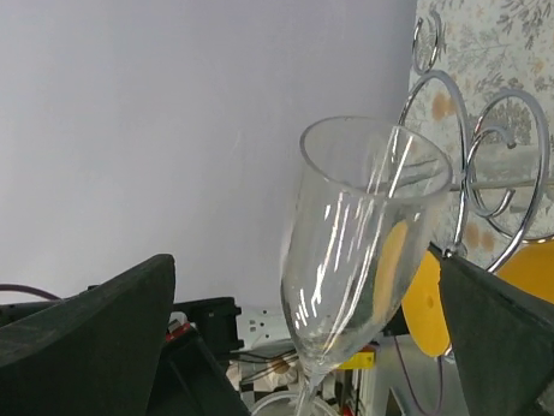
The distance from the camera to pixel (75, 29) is 79.9 centimetres.
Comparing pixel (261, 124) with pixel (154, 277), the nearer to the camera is pixel (154, 277).
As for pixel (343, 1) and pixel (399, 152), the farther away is pixel (343, 1).
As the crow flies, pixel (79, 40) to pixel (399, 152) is 78.2 centimetres.
